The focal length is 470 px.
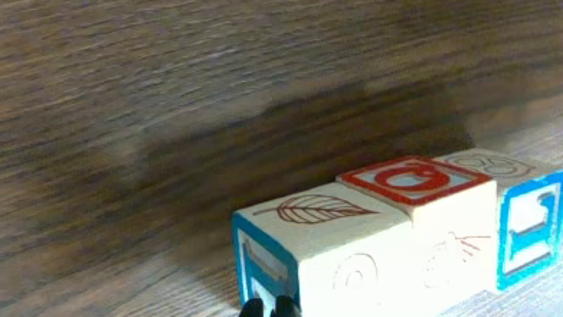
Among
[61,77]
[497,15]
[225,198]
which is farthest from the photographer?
[497,15]

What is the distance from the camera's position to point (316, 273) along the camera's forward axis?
0.092 meters

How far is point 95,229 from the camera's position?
99 millimetres

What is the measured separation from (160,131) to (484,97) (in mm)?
108

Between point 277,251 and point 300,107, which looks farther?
point 300,107

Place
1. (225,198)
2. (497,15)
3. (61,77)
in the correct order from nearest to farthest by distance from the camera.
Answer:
(61,77) → (225,198) → (497,15)

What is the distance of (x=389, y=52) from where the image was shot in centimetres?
13.0

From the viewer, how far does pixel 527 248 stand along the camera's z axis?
12.9 cm

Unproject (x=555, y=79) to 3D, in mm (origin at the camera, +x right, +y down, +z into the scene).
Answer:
(101, -29, 173)

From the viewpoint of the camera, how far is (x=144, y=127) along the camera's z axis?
0.330 ft

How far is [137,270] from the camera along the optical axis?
106 millimetres

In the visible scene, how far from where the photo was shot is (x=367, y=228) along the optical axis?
0.100 metres

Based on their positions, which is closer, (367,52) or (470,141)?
(367,52)

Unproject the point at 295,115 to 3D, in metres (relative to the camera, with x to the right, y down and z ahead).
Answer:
(0.004, -0.011, 0.119)

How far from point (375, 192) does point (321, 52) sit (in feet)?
0.124

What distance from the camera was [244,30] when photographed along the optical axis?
0.108 meters

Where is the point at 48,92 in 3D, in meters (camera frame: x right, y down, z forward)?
(-0.045, -0.013, 0.090)

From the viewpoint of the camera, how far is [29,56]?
0.087 metres

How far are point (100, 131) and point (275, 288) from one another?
0.050m

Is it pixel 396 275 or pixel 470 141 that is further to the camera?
pixel 470 141

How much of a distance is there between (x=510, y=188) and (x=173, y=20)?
0.093 meters

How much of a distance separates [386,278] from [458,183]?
3.2cm

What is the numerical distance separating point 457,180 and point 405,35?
0.044 meters
